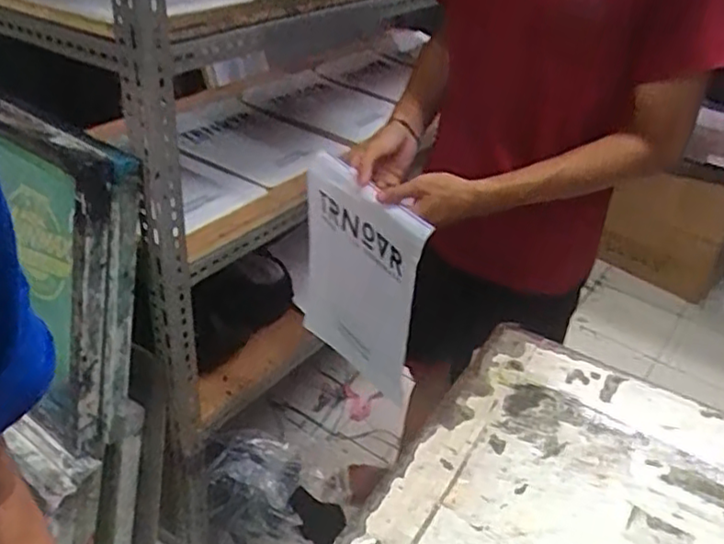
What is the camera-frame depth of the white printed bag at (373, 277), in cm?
97.4
